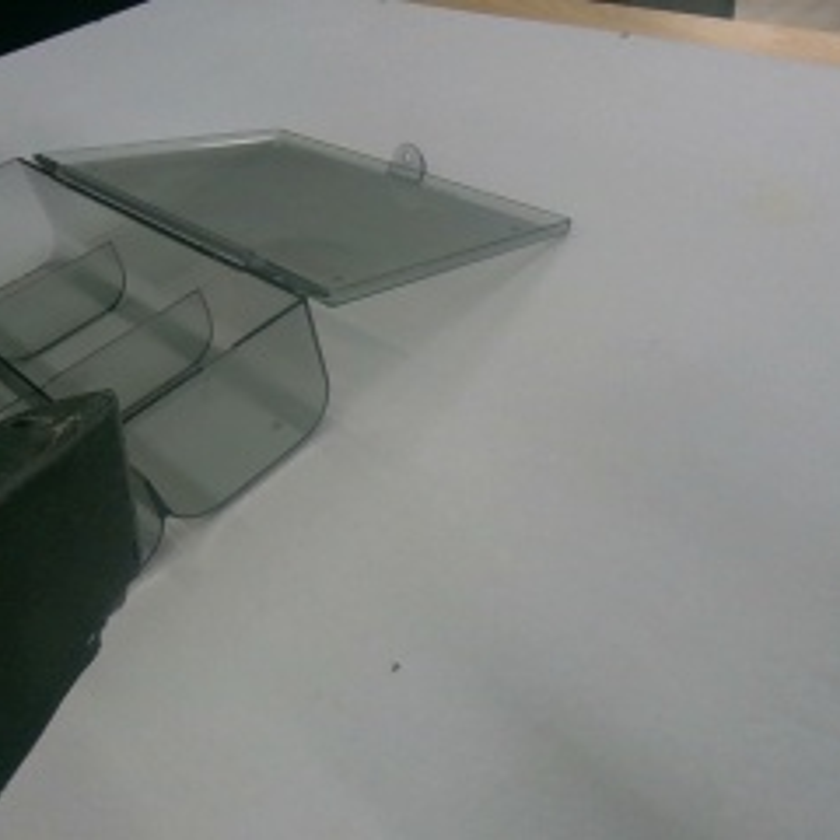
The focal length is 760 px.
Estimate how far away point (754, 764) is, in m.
0.150
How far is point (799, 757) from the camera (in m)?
0.151
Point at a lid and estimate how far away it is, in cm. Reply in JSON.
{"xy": [330, 218], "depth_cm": 32.3}
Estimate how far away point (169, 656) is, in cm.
18.1
